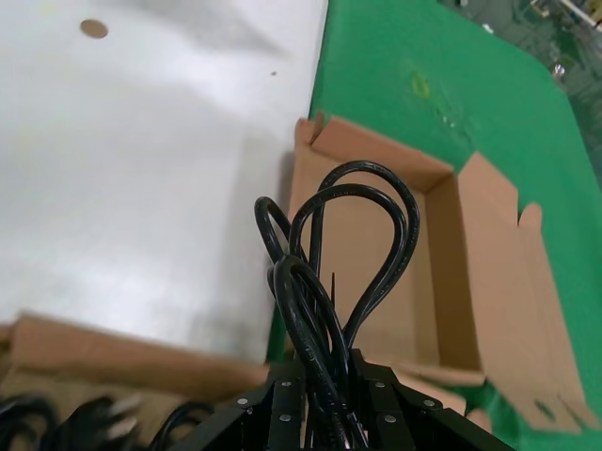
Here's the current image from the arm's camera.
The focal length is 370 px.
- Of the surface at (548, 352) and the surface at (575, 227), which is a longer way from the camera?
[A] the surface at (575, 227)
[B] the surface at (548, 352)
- [A] the surface at (575, 227)
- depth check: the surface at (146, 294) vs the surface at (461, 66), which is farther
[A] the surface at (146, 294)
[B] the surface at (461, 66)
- [B] the surface at (461, 66)
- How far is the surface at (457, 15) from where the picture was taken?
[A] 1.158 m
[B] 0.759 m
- [B] 0.759 m
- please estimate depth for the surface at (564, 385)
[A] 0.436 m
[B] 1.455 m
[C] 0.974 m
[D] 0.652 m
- [A] 0.436 m
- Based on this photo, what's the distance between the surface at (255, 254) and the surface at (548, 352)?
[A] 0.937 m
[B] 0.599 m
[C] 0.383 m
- [C] 0.383 m
